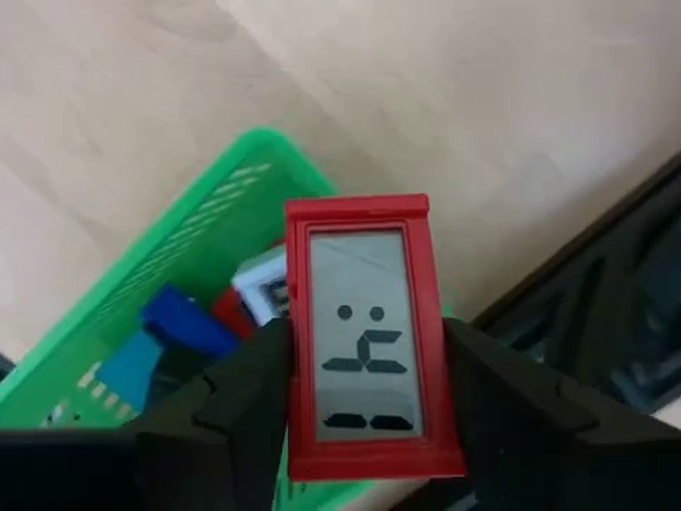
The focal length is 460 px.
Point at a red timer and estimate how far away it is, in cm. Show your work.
Pixel: (371, 423)
Edge pixels: (370, 197), (377, 477)
Apparent span = sqrt((377 - 370)^2 + (477 - 197)^2) = 280 px
Actual span ≈ 6.2 cm
Depth = focal length * actual span / apparent span = 460 * 6.2 / 280 = 10.2 cm
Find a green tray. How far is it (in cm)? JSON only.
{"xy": [220, 226], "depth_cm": 19.4}
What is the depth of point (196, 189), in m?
0.135
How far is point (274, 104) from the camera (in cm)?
17.7
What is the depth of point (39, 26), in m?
0.171
